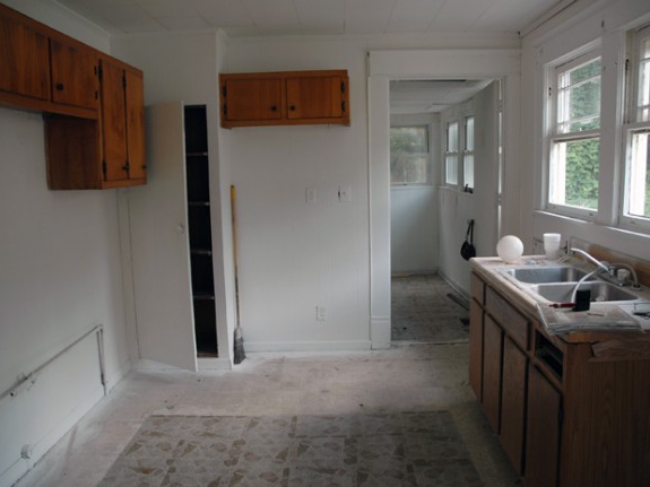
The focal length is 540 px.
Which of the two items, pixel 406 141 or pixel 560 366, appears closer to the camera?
pixel 560 366

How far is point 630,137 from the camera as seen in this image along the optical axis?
2.62 metres

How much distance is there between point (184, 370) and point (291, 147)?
183 cm

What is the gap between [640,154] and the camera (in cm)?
259

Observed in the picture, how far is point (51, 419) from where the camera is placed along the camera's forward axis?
2.92 m

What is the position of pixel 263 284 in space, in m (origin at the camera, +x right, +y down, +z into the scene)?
(-0.48, 0.32, 4.21)

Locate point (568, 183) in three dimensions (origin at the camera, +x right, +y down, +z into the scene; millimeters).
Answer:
(1550, -382, 3406)

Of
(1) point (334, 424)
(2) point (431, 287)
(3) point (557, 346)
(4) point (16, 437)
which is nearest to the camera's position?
(3) point (557, 346)

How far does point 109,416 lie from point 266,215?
69.4 inches

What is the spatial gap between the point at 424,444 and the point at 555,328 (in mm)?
1307

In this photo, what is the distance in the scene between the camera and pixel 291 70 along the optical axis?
3973mm

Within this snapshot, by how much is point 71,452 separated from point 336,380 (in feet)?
5.46

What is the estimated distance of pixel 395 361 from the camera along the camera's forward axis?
4008 mm

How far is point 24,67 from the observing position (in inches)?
90.0

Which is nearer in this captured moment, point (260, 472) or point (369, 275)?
point (260, 472)

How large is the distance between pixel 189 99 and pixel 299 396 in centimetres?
217

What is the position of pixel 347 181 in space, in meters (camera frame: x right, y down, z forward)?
(0.17, -0.48, 4.10)

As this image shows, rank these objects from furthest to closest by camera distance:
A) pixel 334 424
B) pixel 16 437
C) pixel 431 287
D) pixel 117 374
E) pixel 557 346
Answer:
pixel 431 287, pixel 117 374, pixel 334 424, pixel 16 437, pixel 557 346

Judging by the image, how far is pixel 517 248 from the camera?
2.87 meters

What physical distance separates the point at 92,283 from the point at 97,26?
5.54ft

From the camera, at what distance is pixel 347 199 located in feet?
13.5

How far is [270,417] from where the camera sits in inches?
126

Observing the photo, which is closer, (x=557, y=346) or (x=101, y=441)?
(x=557, y=346)
